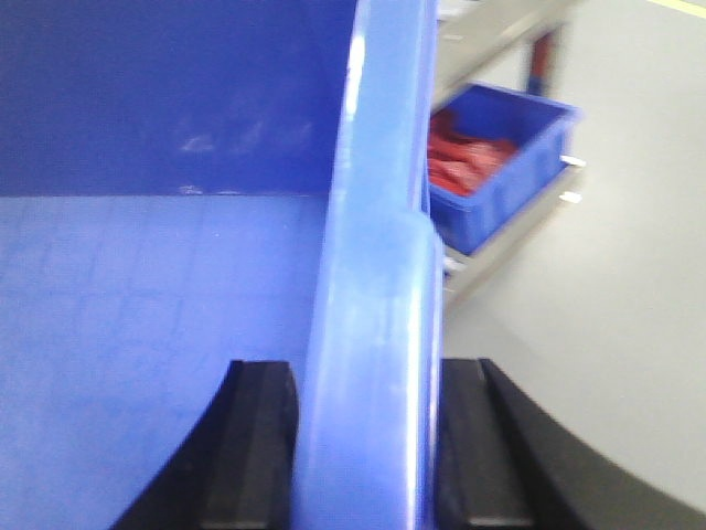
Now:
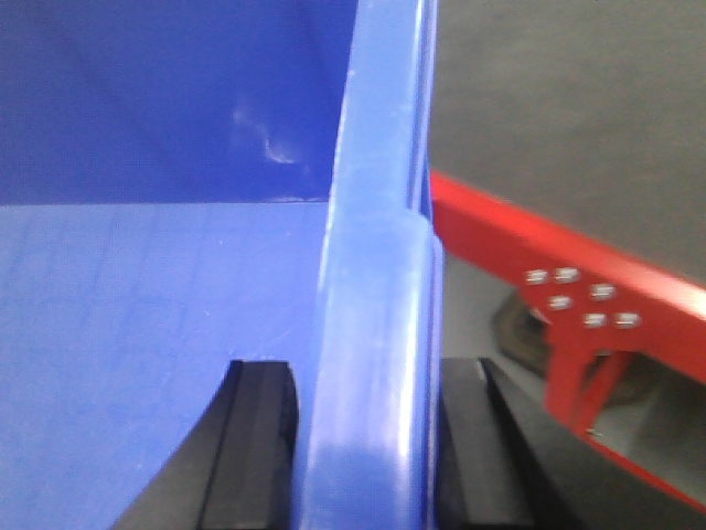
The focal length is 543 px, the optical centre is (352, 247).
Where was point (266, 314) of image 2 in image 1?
[271, 311]
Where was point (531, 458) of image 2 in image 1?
on the gripper
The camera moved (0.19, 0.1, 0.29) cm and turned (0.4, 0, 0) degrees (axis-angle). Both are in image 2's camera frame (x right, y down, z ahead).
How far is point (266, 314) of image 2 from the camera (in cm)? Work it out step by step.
Same point in image 1: (271, 311)
Lens distortion: small
Without the rotation = (271, 311) rotated by (-0.4, 0, 0) degrees = (271, 315)
Shift in x = 271 − 266 = 5 px, too small to triangulate
Depth by eye ≈ 28.9 cm
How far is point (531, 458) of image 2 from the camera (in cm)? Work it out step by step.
Same point in image 1: it moves with the camera, so can't triangulate
Depth by eye ≈ 7.6 cm
